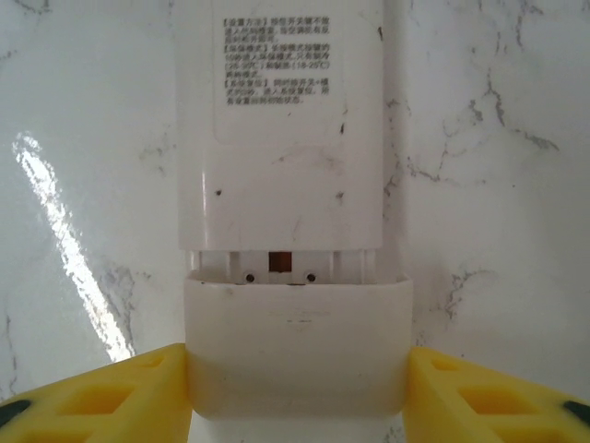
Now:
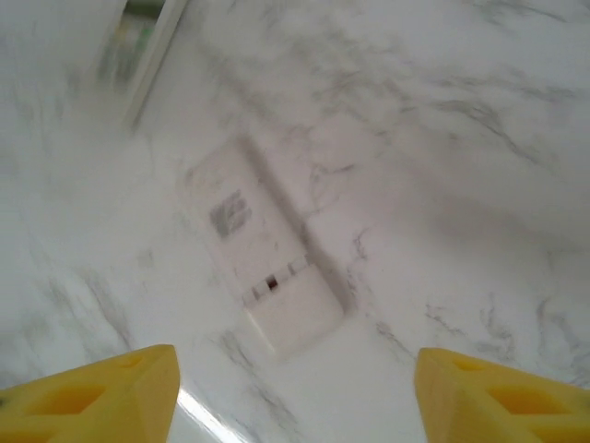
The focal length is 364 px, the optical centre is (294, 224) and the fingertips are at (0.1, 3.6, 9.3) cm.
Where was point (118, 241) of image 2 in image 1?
out of view
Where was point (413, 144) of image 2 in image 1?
out of view
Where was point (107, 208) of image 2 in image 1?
out of view
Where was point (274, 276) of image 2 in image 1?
[292, 255]
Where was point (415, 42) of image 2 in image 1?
out of view
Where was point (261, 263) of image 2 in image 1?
[283, 214]
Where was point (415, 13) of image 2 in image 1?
out of view
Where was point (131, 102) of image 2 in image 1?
out of view
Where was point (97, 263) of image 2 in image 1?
out of view
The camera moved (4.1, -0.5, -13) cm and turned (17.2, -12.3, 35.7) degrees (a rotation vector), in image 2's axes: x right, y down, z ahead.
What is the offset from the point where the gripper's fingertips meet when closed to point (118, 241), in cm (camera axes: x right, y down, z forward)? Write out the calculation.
Same point in image 1: out of view, so can't triangulate
Estimated depth ≈ 26.8 cm
Right of the camera ≈ -13.1 cm
Down from the camera ≈ 1.2 cm
From the fingertips = (right, down, depth) - fingertips = (-13.1, 1.2, 26.8) - (0.1, 3.6, 9.3) = (-13.2, -2.4, 17.5) cm
Between the fingers? no
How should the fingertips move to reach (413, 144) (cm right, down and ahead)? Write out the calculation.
Same point in image 1: out of view, so can't triangulate
Estimated depth ≈ 22.1 cm
Right of the camera = (x - centre x) * depth / focal length = (413 - 294) * 22.1 / 364 = 7.2 cm
Down from the camera = (y - centre y) * depth / focal length = (144 - 224) * 22.1 / 364 = -4.9 cm
From the fingertips = (right, down, depth) - fingertips = (7.2, -4.9, 22.1) - (0.1, 3.6, 9.3) = (7.1, -8.5, 12.8) cm
Between the fingers? no
